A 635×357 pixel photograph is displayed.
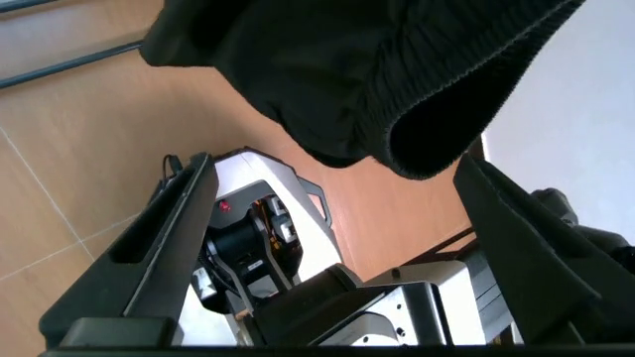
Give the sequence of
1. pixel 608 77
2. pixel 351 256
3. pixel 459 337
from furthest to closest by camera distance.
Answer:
pixel 351 256, pixel 608 77, pixel 459 337

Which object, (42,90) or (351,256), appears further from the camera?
(351,256)

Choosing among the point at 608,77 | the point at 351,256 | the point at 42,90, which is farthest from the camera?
the point at 351,256

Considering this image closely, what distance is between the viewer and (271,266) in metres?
0.93

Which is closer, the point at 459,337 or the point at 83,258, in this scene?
the point at 459,337

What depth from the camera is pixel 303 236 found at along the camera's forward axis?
105.8cm

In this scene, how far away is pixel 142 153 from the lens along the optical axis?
41.36 inches

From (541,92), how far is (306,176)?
3.260 ft

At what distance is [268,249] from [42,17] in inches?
35.41

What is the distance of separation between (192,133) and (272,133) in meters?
0.28

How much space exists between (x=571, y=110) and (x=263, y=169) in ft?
3.84

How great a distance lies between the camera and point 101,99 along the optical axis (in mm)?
978

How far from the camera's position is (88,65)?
951mm

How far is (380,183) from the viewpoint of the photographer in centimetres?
149.8

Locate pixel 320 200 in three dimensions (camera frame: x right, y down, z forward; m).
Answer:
(0.022, 0.076, 1.093)

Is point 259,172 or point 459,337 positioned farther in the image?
point 259,172

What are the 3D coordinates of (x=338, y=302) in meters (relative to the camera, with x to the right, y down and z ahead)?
(0.029, 0.150, 0.390)

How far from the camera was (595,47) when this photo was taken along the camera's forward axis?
1083 millimetres

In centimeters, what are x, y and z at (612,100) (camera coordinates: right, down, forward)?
(101.7, -26.4, 109.8)

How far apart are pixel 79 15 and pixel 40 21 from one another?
9.6cm

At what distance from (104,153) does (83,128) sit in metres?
0.09

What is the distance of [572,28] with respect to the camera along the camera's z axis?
1.11m

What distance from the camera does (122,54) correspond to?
3.221 ft
